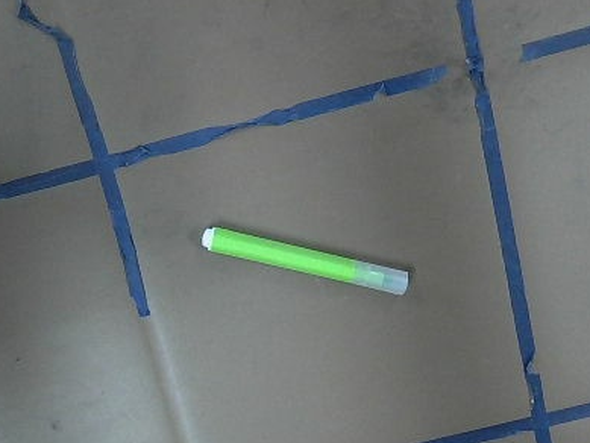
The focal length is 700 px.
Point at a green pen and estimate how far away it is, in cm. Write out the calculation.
Pixel: (228, 243)
Edges: (202, 236), (409, 285)
Size in the image = sqrt((409 - 202)^2 + (285 - 236)^2) = 213 px
Real size: about 13.4 cm
Distance = focal length * real size / size in the image = 700 * 13.4 / 213 = 44.0 cm
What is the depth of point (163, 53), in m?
0.430
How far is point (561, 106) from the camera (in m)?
0.434
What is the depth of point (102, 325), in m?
0.465
